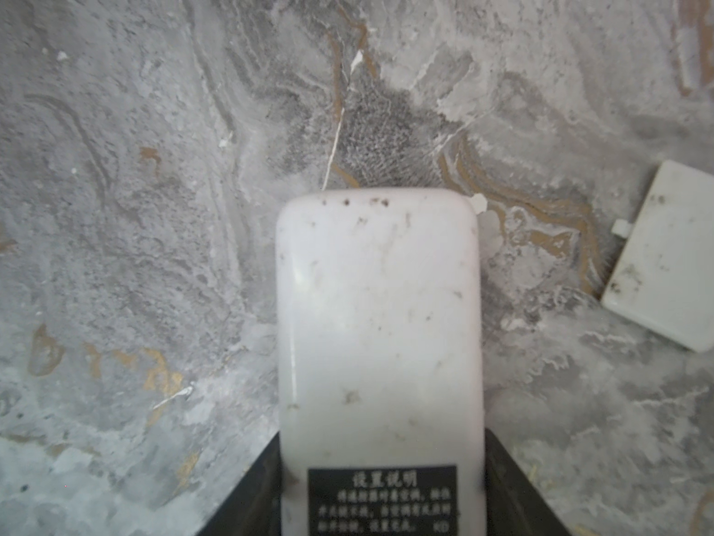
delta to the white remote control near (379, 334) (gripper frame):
right 0.1cm, up 4.1cm and back 0.1cm
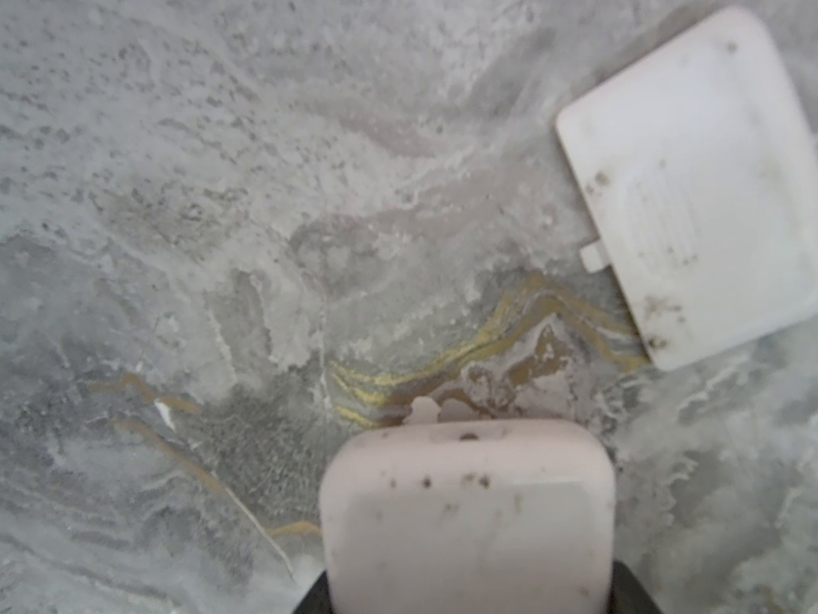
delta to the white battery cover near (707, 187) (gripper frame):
right 4.1cm, up 7.6cm and forward 1.5cm
